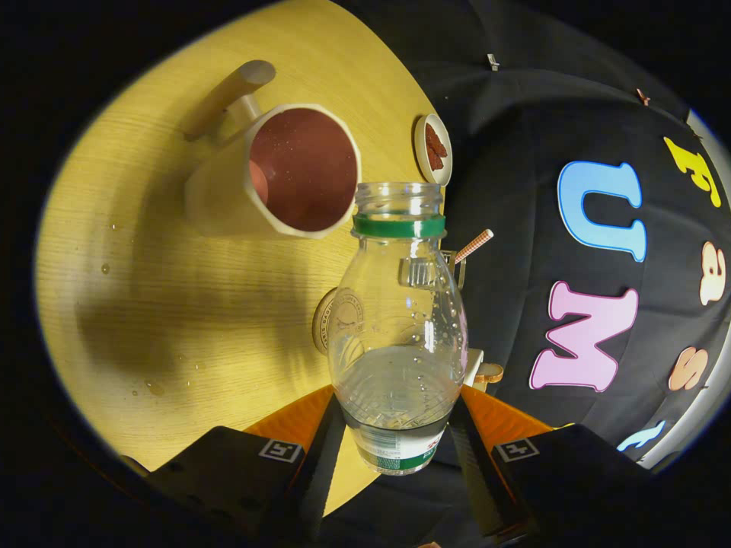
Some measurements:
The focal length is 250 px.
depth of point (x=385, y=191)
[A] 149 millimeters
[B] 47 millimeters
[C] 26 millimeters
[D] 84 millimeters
D
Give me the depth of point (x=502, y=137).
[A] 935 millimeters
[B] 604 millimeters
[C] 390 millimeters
B
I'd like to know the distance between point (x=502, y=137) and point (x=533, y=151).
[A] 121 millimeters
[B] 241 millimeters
A
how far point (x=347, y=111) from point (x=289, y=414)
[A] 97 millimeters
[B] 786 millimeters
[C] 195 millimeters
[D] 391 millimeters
D
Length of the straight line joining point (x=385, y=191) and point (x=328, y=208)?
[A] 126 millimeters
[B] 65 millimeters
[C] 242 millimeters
B
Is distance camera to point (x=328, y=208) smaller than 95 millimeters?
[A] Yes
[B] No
B
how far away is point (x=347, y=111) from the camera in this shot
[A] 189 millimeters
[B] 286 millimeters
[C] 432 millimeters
B
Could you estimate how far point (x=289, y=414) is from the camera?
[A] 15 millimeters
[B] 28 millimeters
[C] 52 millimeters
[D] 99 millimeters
D
